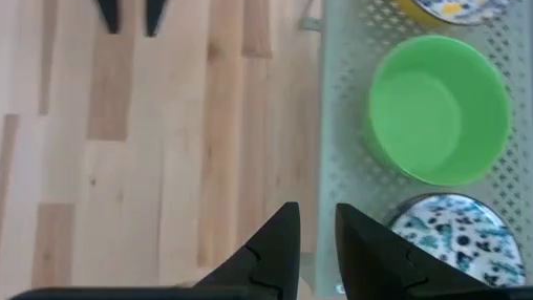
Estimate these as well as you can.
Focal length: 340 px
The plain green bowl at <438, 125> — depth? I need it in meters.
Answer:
0.305 meters
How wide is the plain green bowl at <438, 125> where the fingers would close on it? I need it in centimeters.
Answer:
11.5 centimeters
